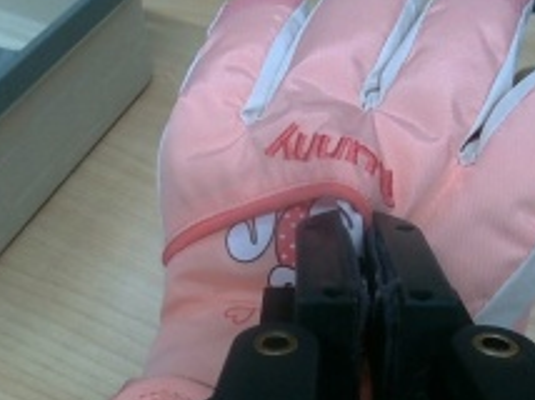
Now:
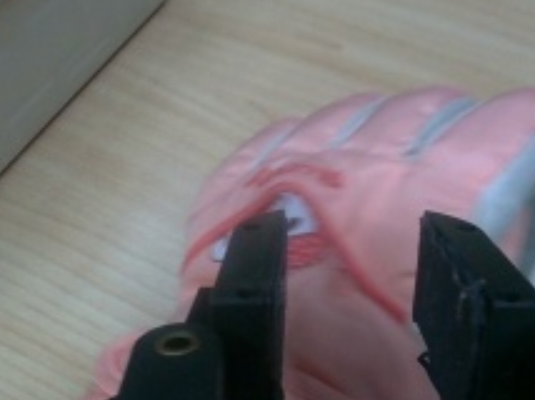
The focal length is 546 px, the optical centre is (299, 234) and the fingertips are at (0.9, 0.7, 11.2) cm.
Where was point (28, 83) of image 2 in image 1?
[33, 168]
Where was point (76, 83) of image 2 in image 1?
[71, 164]
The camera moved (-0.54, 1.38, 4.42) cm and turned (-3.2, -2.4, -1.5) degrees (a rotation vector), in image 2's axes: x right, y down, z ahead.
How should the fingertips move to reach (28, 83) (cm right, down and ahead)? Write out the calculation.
Match in image 1: (33, 168)
Lens distortion: small
With the camera's turn undone = (33, 168) rotated by (3.2, 2.4, 1.5) degrees = (61, 132)
Parallax in y = 132 - 83 = 49 px
Pixels from centre = 132 - 234 = -102 px
Depth = (focal length * move down - pixels from centre * move ahead) / parallax = (546 * 1.38 - (-102) * 4.42) / 49 = (753.48 - (-450.84)) / 49 = 1204.32 / 49 = 24.6 cm
Right of the camera = (x - centre x) * depth / focal length = (28 - 299) * 24.6 / 546 = -12.2 cm
Down from the camera = (y - centre y) * depth / focal length = (83 - 234) * 24.6 / 546 = -6.8 cm
Offset = (right, down, depth) - fingertips = (-12.2, -6.8, 24.6) - (0.9, 0.7, 11.2) = (-13.1, -7.5, 13.4) cm
If I closed now, would that point be between the fingertips? no
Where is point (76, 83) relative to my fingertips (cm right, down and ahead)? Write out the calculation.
Match in image 1: (71, 164)
Lens distortion: small
With the camera's turn undone = (71, 164) rotated by (3.2, 2.4, 1.5) degrees = (98, 129)
Parallax in y = 129 - 83 = 46 px
Pixels from centre = 129 - 234 = -105 px
Depth = (focal length * move down - pixels from centre * move ahead) / parallax = (546 * 1.38 - (-105) * 4.42) / 46 = (753.48 - (-464.1)) / 46 = 1217.58 / 46 = 26.5 cm
Right of the camera = (x - centre x) * depth / focal length = (76 - 299) * 26.5 / 546 = -10.8 cm
Down from the camera = (y - centre y) * depth / focal length = (83 - 234) * 26.5 / 546 = -7.3 cm
Offset = (right, down, depth) - fingertips = (-10.8, -7.3, 26.5) - (0.9, 0.7, 11.2) = (-11.7, -8.0, 15.3) cm
If I closed now, would that point be between the fingertips? no
